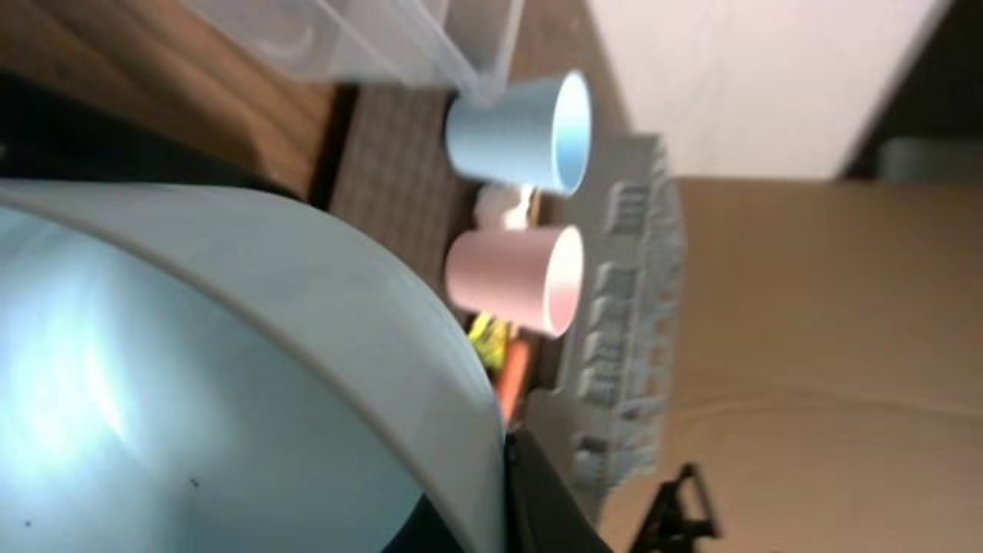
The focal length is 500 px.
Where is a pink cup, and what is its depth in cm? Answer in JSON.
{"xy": [513, 271], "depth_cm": 32.8}
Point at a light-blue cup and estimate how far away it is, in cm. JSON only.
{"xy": [519, 139], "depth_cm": 30.8}
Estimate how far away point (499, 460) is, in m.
0.083
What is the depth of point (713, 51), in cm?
65.3
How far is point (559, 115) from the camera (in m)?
0.341
